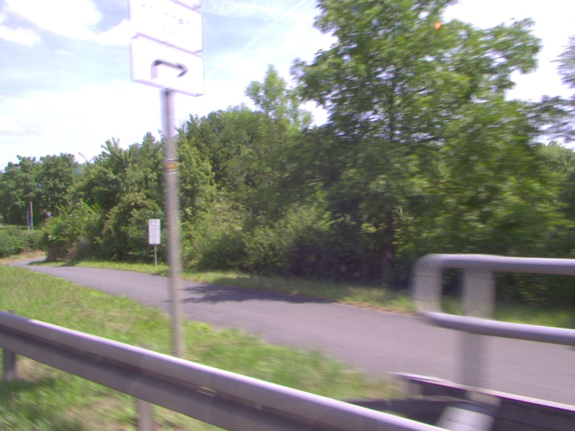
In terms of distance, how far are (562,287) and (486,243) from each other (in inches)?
63.1

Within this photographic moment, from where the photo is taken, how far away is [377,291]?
312 inches

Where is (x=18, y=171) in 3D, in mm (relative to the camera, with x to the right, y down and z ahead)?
(-45126, -7149, 73959)

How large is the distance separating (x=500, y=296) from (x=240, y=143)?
9.10 metres

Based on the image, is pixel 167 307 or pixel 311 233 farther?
pixel 311 233

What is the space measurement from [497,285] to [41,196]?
8868 centimetres

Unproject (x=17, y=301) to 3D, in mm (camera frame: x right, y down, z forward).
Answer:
(-4914, 1532, 7921)

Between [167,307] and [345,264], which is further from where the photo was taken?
[345,264]

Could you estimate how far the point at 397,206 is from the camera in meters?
7.29

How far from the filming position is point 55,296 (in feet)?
28.9

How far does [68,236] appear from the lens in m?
29.3

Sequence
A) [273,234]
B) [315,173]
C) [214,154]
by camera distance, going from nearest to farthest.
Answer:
[315,173], [273,234], [214,154]

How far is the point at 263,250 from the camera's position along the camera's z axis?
39.5 feet

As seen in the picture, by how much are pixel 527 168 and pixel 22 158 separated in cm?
8578

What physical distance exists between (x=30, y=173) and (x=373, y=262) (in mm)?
79214

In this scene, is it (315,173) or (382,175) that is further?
(315,173)

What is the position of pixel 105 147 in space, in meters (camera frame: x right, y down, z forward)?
(-9.63, -3.45, 22.87)

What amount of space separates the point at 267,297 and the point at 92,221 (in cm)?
2043

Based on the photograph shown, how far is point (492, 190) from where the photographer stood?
771cm

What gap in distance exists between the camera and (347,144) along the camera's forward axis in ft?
25.9

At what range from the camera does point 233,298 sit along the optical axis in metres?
8.17

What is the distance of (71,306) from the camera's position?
731 centimetres

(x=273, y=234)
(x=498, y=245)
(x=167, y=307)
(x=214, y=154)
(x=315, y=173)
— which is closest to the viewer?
(x=498, y=245)
